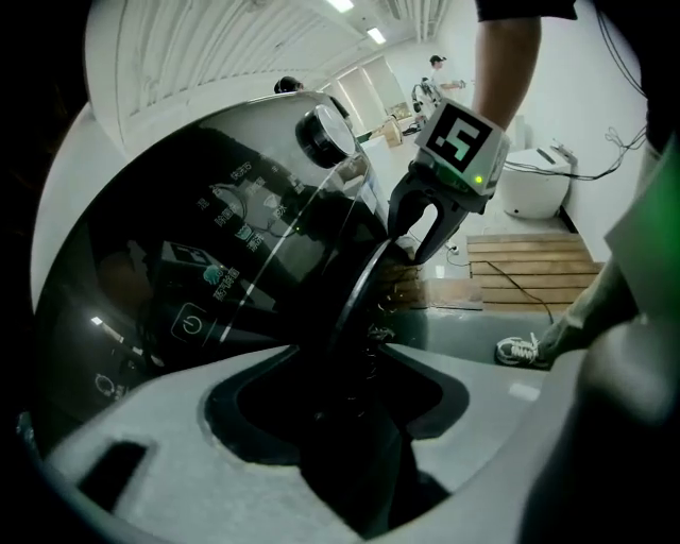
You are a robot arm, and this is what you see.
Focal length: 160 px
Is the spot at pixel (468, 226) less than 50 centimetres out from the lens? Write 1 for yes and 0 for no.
0
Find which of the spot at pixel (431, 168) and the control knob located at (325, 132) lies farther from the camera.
the spot at pixel (431, 168)
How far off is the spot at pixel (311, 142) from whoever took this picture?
0.128 metres
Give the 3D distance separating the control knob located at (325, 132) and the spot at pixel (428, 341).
0.863 metres
